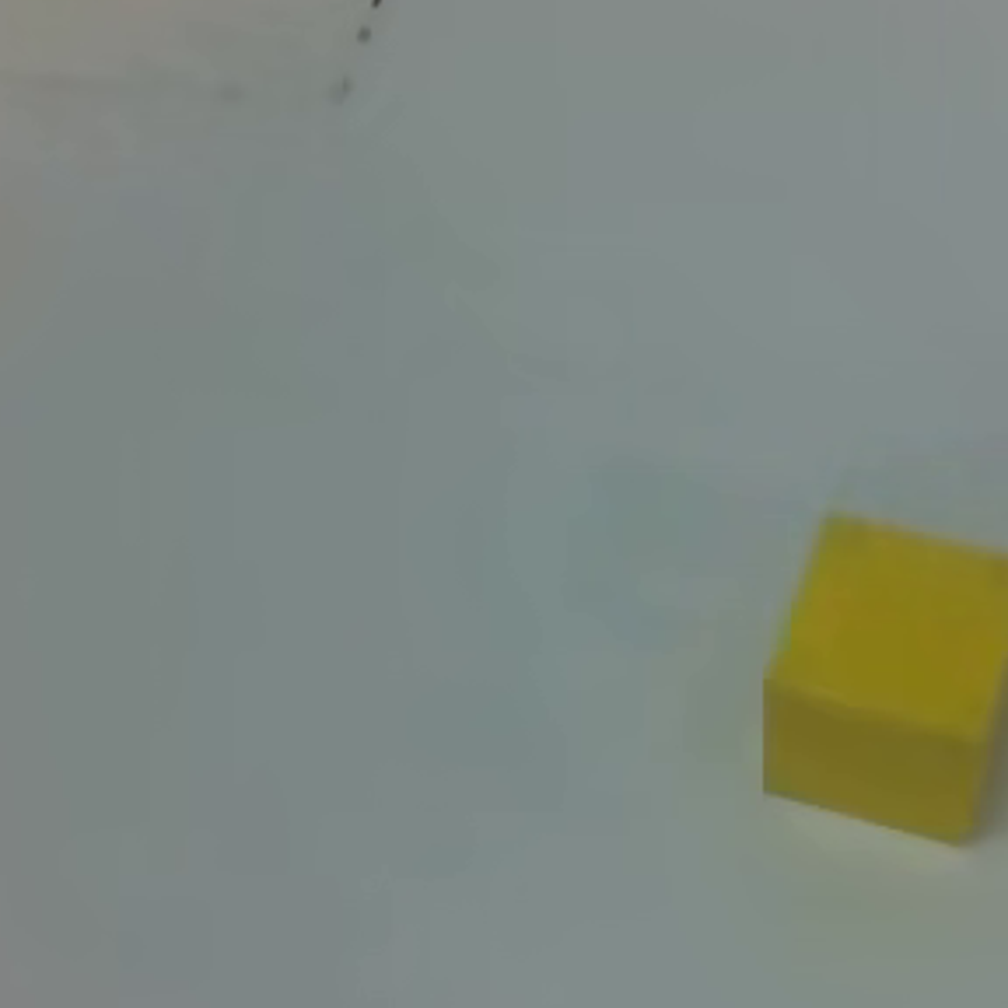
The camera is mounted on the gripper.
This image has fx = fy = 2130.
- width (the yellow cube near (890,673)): 0.040 meters.
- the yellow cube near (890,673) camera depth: 0.372 meters.
